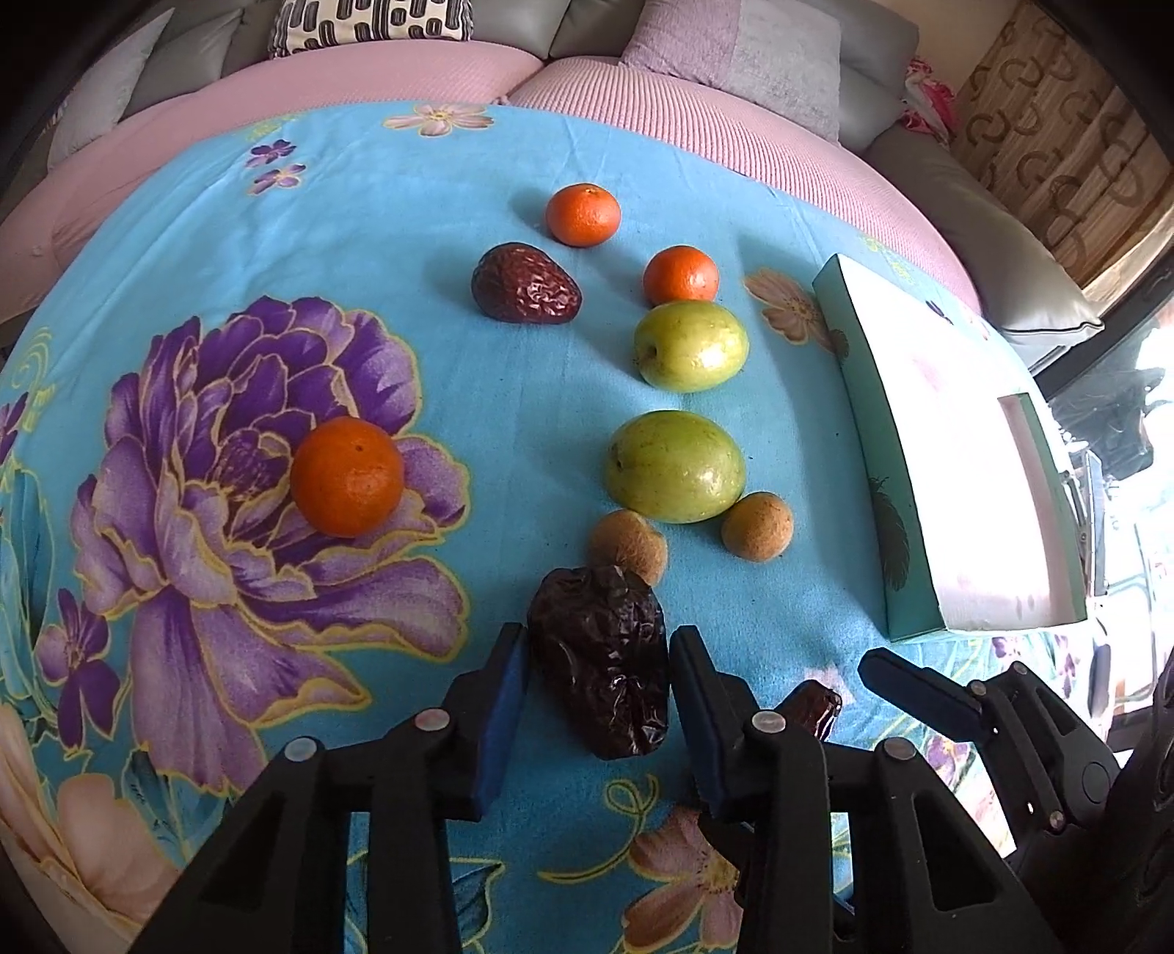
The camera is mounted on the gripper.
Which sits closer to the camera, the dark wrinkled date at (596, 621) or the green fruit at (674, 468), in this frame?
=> dark wrinkled date
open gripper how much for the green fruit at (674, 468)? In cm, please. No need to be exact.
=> 5
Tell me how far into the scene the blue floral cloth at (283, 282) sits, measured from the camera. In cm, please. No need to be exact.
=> 15
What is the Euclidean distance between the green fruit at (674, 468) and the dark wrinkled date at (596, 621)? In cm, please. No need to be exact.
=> 5
